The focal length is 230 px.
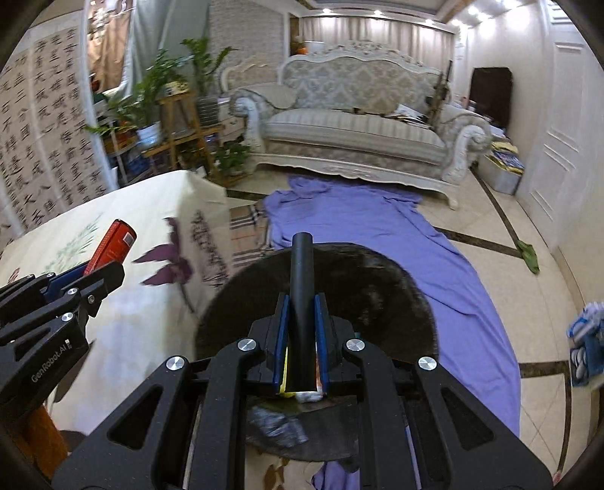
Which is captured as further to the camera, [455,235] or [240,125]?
[240,125]

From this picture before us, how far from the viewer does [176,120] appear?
1.171 metres

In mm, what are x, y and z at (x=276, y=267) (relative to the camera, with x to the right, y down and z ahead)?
(-36, 32, 319)

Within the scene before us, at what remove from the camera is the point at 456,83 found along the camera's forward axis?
297.7 cm

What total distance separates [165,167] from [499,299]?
7.244 ft

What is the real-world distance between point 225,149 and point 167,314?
1628mm

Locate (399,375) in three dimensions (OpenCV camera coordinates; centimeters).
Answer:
(3.3, 4.5, 6.5)

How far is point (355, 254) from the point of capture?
1.013ft

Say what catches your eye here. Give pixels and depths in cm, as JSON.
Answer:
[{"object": "red bottle", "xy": [113, 243], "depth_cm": 12.1}, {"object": "black handle", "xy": [302, 279], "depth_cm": 12.9}, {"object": "bag", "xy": [358, 279], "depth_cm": 31.9}]

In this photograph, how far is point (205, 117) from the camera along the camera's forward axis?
120.9cm

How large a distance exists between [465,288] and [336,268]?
3.059 feet

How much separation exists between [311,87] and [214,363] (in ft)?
7.273

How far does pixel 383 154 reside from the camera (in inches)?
54.37

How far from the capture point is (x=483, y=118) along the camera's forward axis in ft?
3.334

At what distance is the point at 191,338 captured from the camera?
8.10 inches

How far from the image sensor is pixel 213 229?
16.97 inches

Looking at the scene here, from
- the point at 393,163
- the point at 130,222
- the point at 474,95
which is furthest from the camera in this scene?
the point at 474,95

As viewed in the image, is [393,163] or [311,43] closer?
[393,163]
